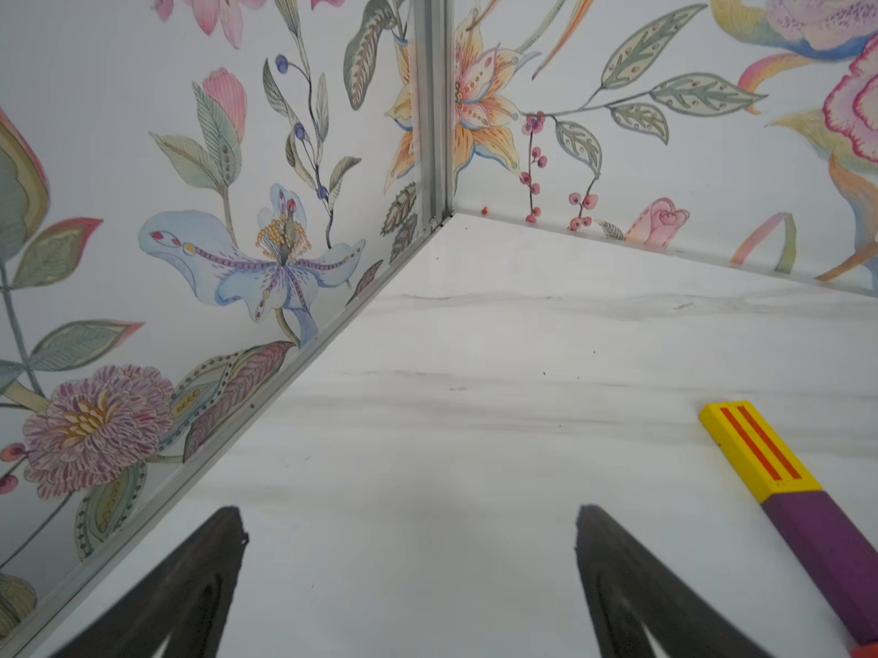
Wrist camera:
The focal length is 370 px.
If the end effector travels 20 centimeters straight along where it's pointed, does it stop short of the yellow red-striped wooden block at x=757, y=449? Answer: no
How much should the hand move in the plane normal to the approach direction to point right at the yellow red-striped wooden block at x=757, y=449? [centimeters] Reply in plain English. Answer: The alignment correction needed for the yellow red-striped wooden block at x=757, y=449 in the end effector's frame is 20.6 centimeters to the right and 7.4 centimeters down.
